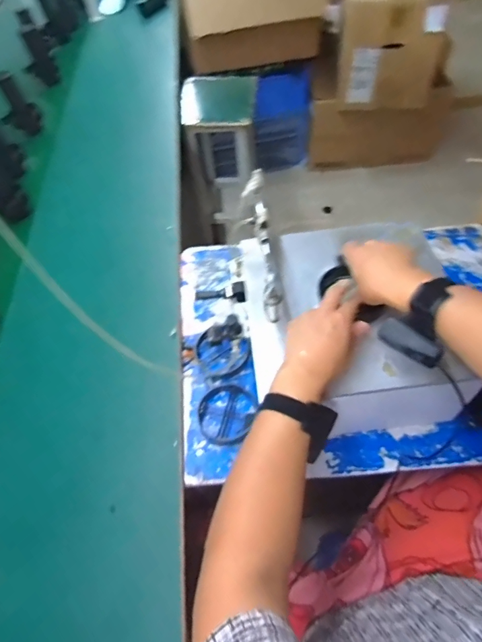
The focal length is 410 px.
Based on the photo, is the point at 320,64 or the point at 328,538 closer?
the point at 328,538

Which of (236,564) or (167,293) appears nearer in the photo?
(236,564)

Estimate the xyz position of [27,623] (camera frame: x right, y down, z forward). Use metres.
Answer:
(-0.319, 0.451, 0.610)

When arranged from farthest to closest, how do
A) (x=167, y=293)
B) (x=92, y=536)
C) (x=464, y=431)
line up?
(x=167, y=293) → (x=92, y=536) → (x=464, y=431)

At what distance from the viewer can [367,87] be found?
170.2 cm

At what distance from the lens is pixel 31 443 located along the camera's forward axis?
0.77 m

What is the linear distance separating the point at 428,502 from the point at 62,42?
76.07 inches

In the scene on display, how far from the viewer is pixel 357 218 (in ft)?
6.49

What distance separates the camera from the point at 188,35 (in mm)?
1690

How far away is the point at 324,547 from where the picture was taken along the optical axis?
3.761ft

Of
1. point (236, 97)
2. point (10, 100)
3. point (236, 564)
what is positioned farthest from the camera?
point (236, 97)

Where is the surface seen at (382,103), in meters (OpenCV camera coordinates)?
(0.605, -0.932, 1.754)

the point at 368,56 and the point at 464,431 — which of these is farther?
the point at 368,56

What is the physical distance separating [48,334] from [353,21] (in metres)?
1.54

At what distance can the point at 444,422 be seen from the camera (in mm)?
648

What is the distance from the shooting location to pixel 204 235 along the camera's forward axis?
1.66 m

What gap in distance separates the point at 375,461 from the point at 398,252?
32.0 centimetres

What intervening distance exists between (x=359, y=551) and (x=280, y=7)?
74.74 inches

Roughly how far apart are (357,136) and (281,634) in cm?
204.6

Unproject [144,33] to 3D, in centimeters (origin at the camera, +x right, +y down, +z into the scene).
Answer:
(-39.6, -117.7, 167.6)

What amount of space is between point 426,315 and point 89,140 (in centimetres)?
106.7

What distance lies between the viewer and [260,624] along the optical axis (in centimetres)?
31.2

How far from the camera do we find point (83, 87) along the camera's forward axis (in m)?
1.48
